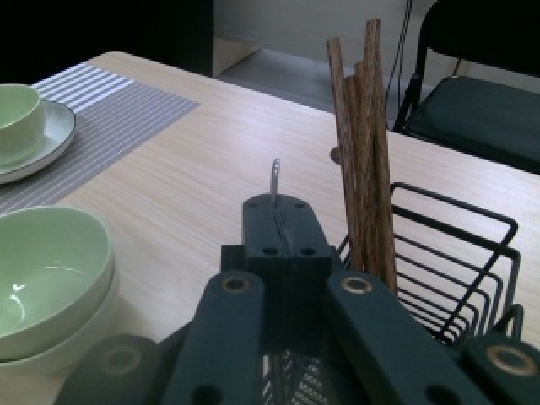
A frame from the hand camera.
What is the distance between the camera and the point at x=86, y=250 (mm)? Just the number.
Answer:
290
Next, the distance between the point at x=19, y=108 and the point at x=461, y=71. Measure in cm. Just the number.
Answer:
146.2
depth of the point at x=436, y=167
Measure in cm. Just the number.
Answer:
46.5
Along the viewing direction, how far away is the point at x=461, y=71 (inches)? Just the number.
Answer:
55.8
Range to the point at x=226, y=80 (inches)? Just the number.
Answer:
80.6
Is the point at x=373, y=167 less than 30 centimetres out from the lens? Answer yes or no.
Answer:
Yes
